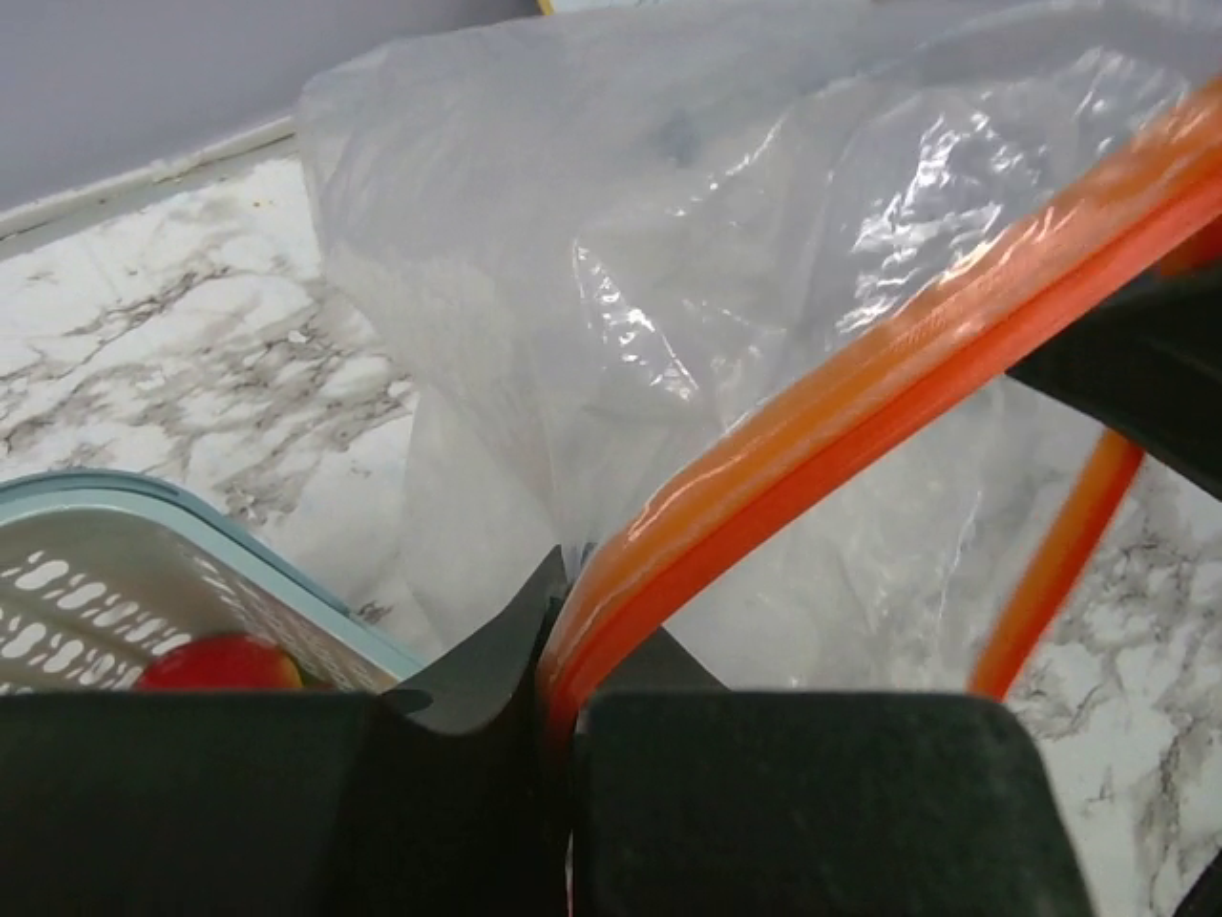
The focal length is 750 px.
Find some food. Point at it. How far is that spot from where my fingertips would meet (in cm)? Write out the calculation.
Where the fingertips would meet: at (581, 562), depth: about 14.9 cm
Food: at (235, 660), depth: about 31.9 cm
Ahead = object depth - fingertip depth = 31.9 - 14.9 = 17.0 cm
Right of the fingertips: about -15.7 cm
Down from the fingertips: about 6.4 cm
Straight-line distance = sqrt(ahead^2 + right^2 + down^2) = sqrt(17.0^2 + (-15.7)^2 + 6.4^2) = 24.0 cm
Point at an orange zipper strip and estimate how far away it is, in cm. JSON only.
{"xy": [778, 453], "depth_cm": 9.2}
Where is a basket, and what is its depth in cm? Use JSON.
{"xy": [121, 568], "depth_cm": 26.9}
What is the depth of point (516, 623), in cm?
10.0
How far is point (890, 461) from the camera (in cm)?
48.1
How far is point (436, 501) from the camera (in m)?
0.43
